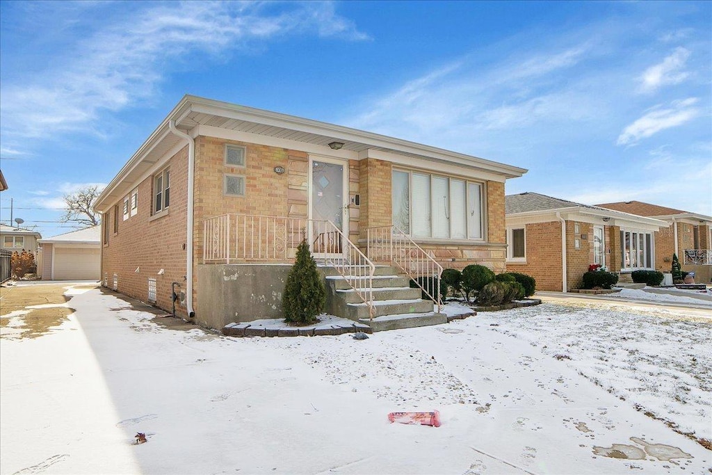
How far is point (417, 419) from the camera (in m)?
2.955
